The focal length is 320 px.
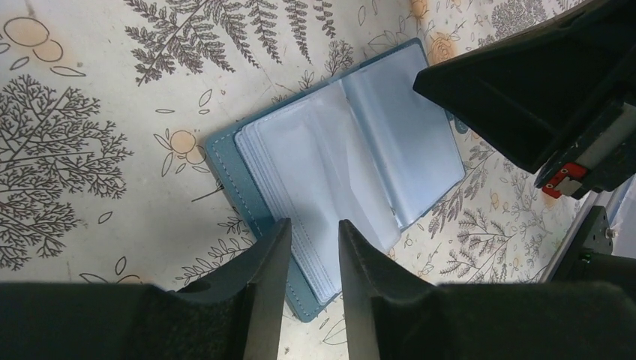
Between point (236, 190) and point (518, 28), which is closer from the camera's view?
point (236, 190)

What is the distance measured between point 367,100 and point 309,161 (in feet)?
0.170

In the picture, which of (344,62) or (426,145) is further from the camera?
(426,145)

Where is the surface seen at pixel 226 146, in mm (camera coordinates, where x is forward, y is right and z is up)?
(138, -40, 16)

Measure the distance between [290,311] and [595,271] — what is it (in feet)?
1.101

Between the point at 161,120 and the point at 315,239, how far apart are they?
8.8cm

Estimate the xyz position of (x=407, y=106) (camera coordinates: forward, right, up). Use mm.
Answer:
(200, 55, 48)

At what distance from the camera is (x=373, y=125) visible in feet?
0.597

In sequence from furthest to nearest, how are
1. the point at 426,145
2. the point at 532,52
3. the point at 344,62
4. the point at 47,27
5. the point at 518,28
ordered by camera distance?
1. the point at 518,28
2. the point at 426,145
3. the point at 344,62
4. the point at 532,52
5. the point at 47,27

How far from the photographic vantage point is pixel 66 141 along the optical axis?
11.3 centimetres

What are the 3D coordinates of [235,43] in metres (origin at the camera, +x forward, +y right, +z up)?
(0.148, -0.039, 0.065)

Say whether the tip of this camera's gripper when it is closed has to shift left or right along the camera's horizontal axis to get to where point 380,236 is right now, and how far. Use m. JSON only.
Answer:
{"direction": "right", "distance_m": 0.037}

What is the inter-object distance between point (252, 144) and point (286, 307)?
83mm

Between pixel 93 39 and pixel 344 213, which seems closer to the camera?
pixel 93 39

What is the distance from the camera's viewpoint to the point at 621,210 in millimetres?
441

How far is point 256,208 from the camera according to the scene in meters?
0.147

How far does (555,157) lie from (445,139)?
83 mm

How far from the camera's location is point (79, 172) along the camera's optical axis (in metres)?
0.115

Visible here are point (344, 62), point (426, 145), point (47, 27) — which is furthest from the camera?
point (426, 145)

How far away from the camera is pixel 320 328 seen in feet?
0.568

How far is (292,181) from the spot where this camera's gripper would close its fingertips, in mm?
23

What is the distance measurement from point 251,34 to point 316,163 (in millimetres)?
68

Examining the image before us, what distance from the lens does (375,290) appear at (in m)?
0.067

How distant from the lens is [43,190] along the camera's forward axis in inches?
4.33

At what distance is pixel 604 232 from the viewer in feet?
1.268

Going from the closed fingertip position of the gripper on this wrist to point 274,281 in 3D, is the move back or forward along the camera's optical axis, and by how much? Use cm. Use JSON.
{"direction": "back", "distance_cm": 5.3}

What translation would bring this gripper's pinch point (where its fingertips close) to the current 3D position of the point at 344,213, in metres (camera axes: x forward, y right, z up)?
(0.023, 0.015, 0.003)
